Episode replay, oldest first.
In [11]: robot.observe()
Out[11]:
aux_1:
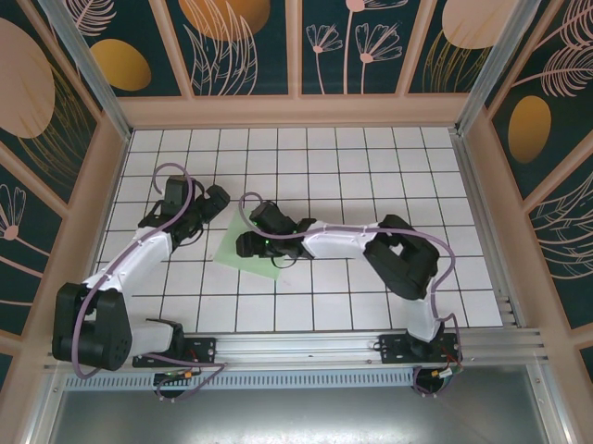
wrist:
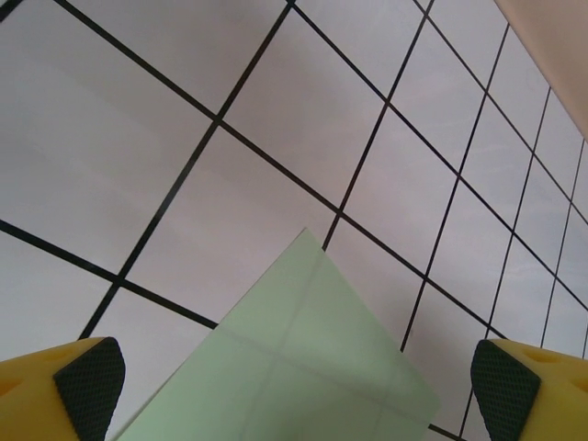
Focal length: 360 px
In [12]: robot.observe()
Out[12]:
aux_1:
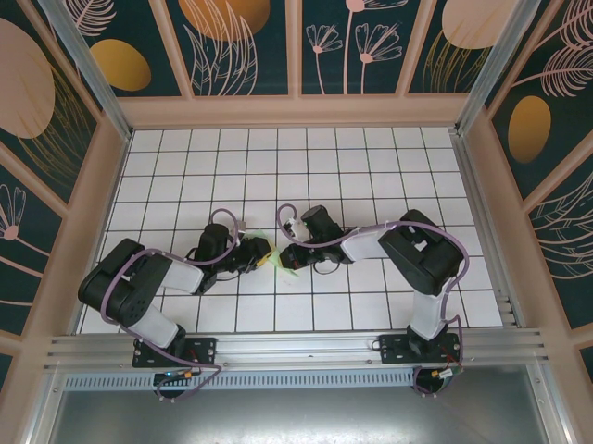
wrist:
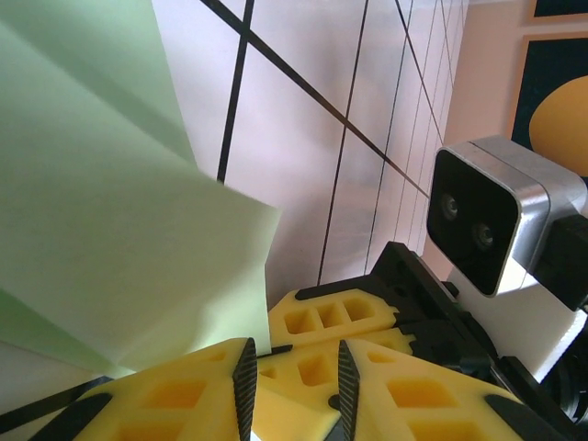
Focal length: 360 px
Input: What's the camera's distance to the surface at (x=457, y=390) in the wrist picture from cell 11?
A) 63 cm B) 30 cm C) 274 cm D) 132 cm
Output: B
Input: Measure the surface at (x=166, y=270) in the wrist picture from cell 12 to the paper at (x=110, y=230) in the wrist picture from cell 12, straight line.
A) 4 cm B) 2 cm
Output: B
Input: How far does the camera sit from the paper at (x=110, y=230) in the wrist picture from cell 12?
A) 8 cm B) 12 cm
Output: A
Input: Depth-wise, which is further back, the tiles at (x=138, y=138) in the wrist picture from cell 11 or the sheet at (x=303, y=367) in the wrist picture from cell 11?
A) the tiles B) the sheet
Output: B
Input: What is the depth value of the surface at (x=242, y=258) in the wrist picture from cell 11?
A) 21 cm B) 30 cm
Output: A
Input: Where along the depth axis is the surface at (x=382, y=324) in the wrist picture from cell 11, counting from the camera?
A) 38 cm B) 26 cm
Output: B
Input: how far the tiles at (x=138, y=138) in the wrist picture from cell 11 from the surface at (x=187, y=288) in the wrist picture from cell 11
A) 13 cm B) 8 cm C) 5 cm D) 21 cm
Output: B
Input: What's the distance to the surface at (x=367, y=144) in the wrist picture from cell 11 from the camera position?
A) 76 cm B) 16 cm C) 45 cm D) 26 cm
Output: D
